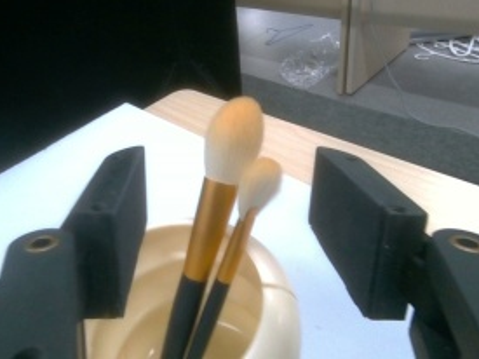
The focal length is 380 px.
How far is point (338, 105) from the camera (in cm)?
163.2
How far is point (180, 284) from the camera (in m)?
0.17
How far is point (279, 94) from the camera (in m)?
1.76
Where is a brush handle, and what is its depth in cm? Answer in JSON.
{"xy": [218, 291], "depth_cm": 16.2}
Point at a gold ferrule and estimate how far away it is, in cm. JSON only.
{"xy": [216, 192], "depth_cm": 15.8}
